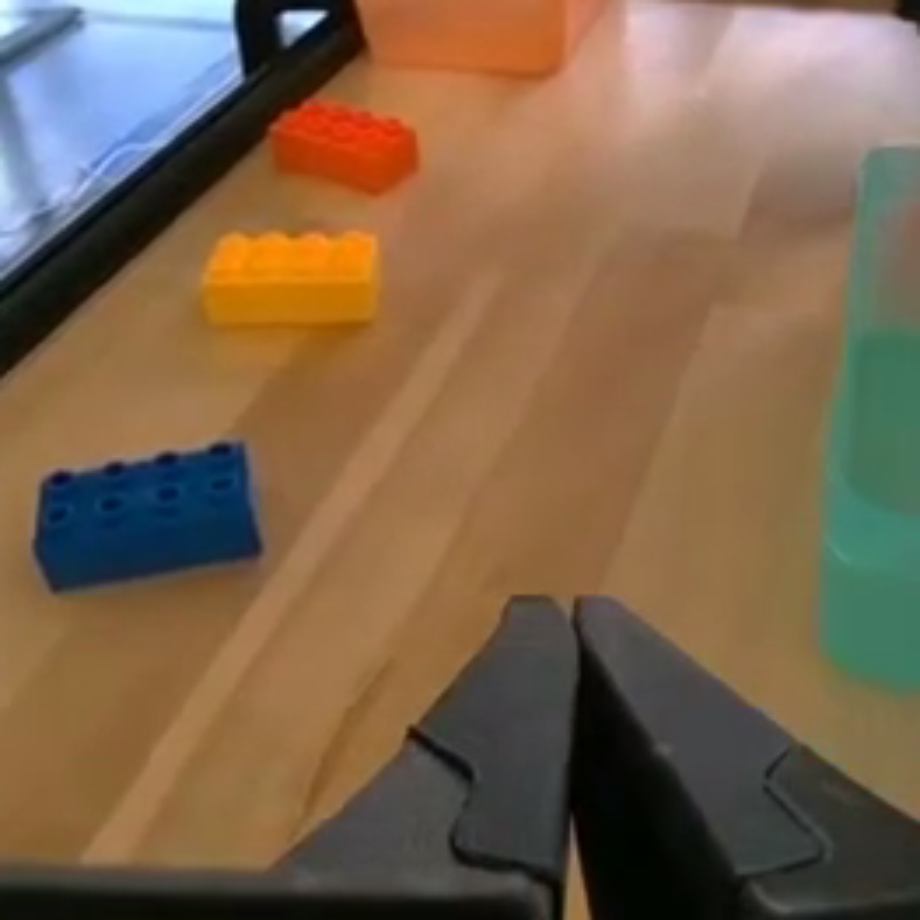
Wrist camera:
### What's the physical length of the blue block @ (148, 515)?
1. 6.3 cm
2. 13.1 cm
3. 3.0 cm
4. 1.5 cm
1

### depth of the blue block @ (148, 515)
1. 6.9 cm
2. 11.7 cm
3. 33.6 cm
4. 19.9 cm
3

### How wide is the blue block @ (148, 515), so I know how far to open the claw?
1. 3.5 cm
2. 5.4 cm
1

